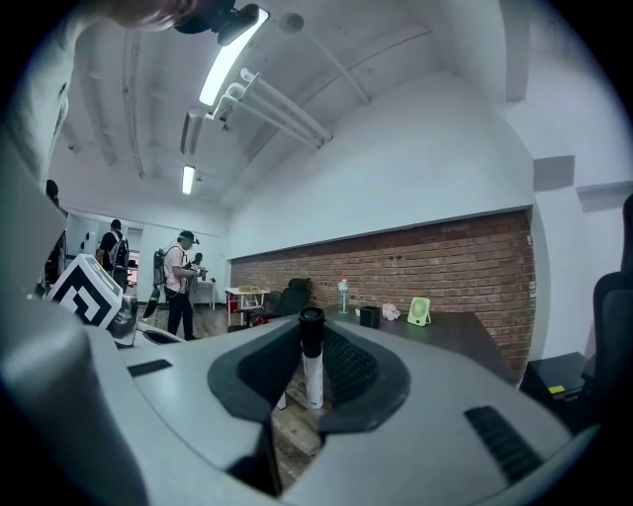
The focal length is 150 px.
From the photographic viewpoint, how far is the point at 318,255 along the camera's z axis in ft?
5.982

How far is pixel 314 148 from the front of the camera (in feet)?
6.255

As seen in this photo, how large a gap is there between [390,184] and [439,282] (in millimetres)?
899

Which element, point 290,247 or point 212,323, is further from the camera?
point 212,323

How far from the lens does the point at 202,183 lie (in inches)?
121.72

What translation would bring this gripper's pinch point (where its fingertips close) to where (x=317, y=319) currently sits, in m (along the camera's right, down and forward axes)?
(0.008, -0.003, -0.006)

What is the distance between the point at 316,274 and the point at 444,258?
1.341 meters

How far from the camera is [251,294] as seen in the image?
220.9cm

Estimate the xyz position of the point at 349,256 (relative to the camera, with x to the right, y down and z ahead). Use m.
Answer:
(0.341, 0.068, 1.526)

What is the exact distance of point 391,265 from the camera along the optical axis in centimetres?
122.4

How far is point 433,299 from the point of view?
0.943 meters

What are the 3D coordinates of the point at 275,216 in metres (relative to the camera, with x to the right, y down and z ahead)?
(-0.691, -0.552, 2.419)

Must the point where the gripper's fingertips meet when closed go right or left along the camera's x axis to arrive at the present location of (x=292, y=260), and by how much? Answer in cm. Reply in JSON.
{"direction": "left", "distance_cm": 35.2}

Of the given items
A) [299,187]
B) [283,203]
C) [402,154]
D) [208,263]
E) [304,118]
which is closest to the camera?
[402,154]

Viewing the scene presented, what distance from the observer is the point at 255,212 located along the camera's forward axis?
3.041 m

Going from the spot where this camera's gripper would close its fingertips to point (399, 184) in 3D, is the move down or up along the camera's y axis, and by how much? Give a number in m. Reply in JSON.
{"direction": "up", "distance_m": 0.608}

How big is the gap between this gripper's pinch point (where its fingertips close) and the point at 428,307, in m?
0.947

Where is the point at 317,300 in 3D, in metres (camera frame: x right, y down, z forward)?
(0.015, 0.612, 1.733)

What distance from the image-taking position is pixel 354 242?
1507 mm

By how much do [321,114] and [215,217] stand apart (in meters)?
4.221

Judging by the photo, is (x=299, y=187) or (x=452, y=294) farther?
(x=299, y=187)

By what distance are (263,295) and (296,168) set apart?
7.036 ft

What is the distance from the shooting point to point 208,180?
3022 mm

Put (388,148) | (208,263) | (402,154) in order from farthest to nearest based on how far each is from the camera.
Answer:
(208,263)
(388,148)
(402,154)

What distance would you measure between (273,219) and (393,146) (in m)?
2.000

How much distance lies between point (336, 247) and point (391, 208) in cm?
72.1

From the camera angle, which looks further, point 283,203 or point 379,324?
point 283,203
